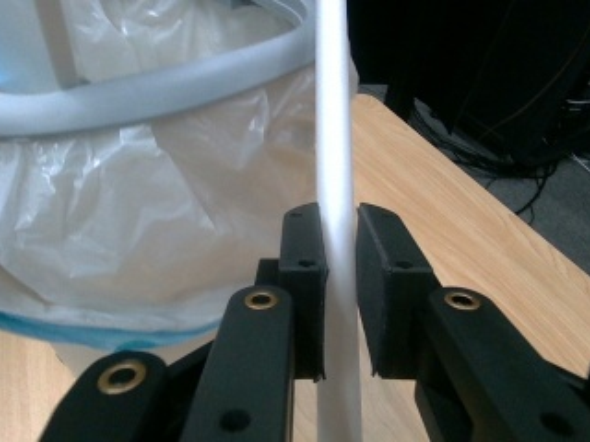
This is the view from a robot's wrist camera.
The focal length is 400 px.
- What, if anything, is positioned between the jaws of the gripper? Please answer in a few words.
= A white rod
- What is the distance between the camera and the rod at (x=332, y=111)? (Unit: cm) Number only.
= 11.8
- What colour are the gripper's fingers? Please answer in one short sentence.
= The gripper's fingers are black.
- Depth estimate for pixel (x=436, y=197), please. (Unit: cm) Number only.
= 49.5
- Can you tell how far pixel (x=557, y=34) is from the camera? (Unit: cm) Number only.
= 116.4
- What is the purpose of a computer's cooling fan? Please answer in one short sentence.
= A cooling fan moves air through the computer to prevent its components from overheating.
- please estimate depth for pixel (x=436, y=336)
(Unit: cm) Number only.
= 6.7
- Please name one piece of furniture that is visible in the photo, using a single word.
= Table
